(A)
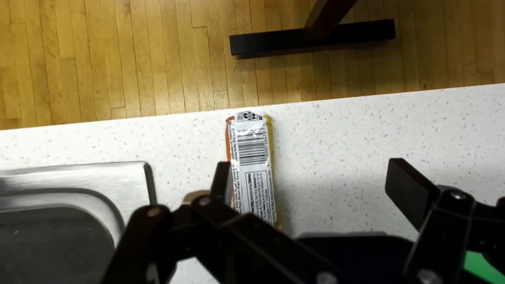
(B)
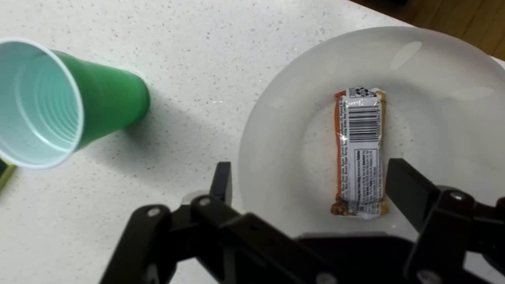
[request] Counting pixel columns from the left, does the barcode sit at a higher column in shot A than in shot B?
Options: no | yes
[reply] no
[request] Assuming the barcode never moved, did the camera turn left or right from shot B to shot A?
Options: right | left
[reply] right
